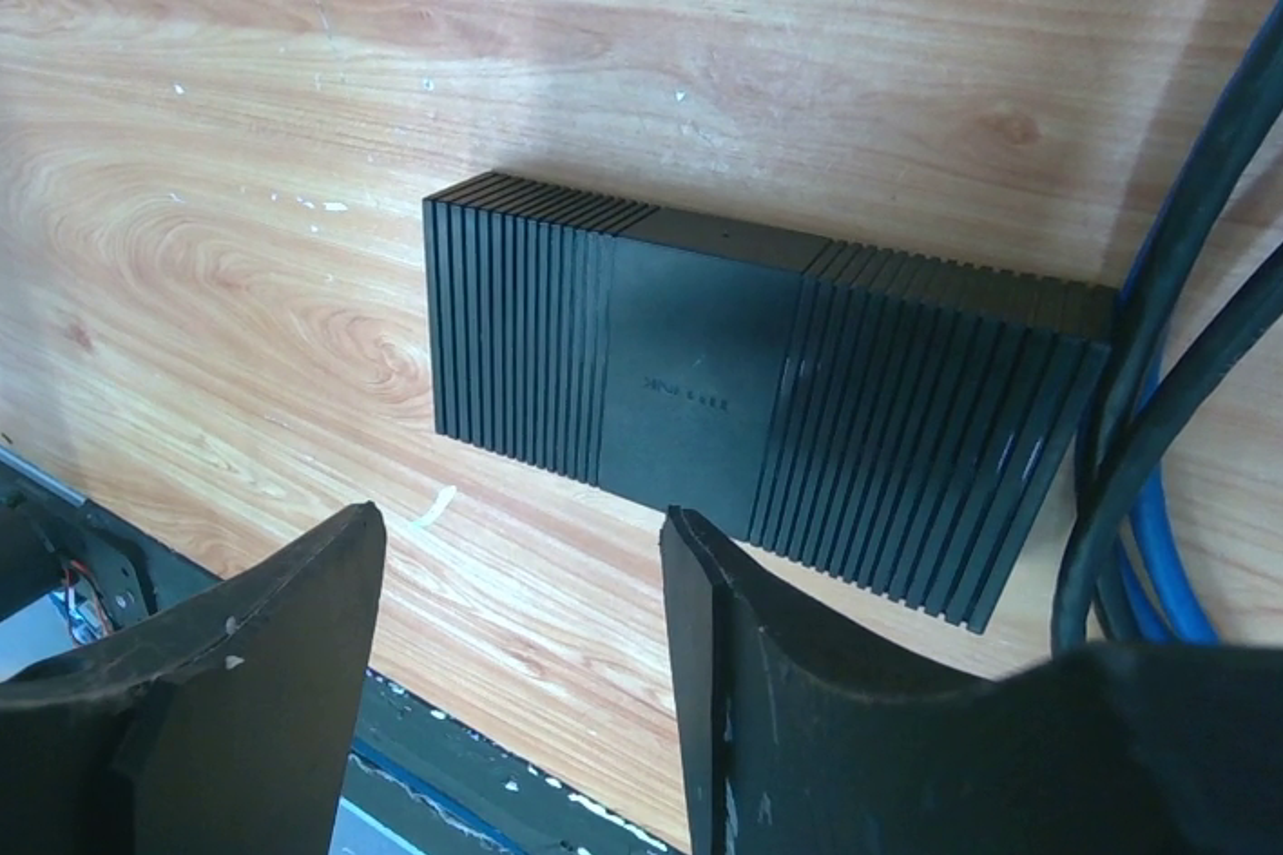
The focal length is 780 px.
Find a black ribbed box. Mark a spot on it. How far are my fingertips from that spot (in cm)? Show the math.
Where the fingertips would meet: pixel (512, 524), depth ~ 14.9 cm
Black ribbed box: pixel (819, 388), depth ~ 15.1 cm
Forward = object depth - fingertip depth = 15.1 - 14.9 = 0.2 cm
Right of the fingertips ~ 6.0 cm
Down from the fingertips ~ -2.6 cm
Total distance = sqrt(forward**2 + right**2 + down**2) = sqrt(0.2**2 + 6.0**2 + (-2.6)**2) = 6.5 cm
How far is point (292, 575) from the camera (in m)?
0.104
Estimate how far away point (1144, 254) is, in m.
0.121
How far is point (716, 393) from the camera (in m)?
0.163
